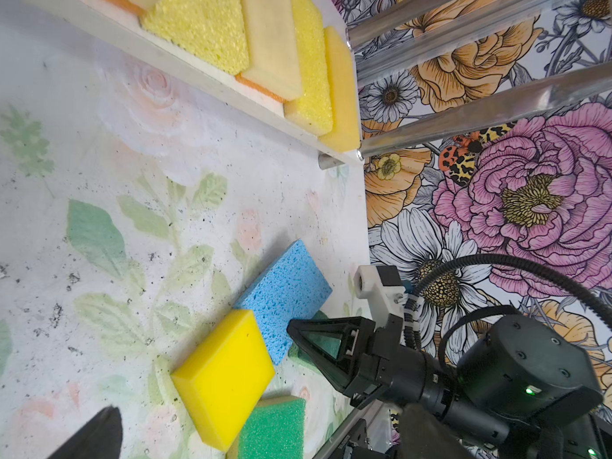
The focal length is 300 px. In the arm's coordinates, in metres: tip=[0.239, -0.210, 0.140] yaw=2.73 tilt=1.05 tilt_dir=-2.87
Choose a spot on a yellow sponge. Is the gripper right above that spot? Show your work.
Yellow sponge: pixel (221, 380)
Where the gripper would land: (77, 364)
Error right in the image ≈ 0.096 m
Error up in the image ≈ -0.026 m
Image right, in the arm's axes = (cos(yaw), sin(yaw)) = (cos(2.73), sin(2.73)) = (-0.916, 0.400)
Image up, in the arm's axes = (-sin(yaw), cos(yaw)) = (-0.400, -0.916)
Move = error right * image right + error up * image up = 0.096 * (-0.916, 0.400) + (-0.026) * (-0.400, -0.916) = (-0.078, 0.062) m
New position = tip + move = (0.239, -0.210) + (-0.078, 0.062) = (0.161, -0.148) m
Length of the move = sqrt((-0.078)^2 + 0.062^2) = 0.100 m
Lined up (within 0.02 m)? 0.100 >= 0.02, so no
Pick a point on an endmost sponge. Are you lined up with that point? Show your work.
Endmost sponge: pixel (342, 138)
Where the gripper would land: (77, 364)
Error right in the image ≈ 0.234 m
Error up in the image ≈ 0.201 m
Image right, in the arm's axes = (cos(yaw), sin(yaw)) = (cos(2.73), sin(2.73)) = (-0.916, 0.400)
Image up, in the arm's axes = (-sin(yaw), cos(yaw)) = (-0.400, -0.916)
Move = error right * image right + error up * image up = 0.234 * (-0.916, 0.400) + 0.201 * (-0.400, -0.916) = (-0.295, -0.091) m
New position = tip + move = (0.239, -0.210) + (-0.295, -0.091) = (-0.056, -0.301) m
Length of the move = sqrt((-0.295)^2 + (-0.091)^2) = 0.309 m
Lined up (within 0.02 m)? 0.309 >= 0.02, so no
